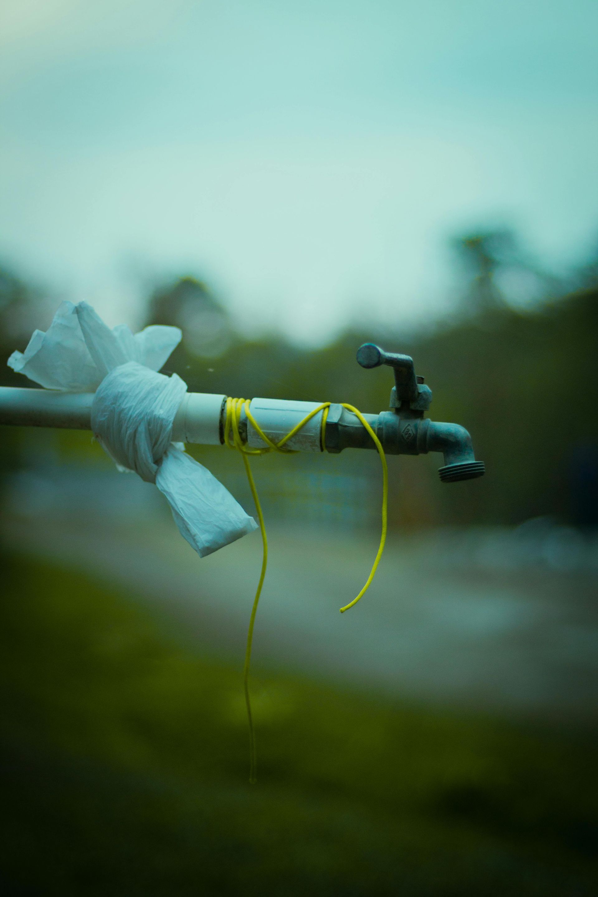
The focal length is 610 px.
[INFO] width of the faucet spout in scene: 2.6cm
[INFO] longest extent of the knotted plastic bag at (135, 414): 17.7cm
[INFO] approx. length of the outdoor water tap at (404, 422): 9.7cm
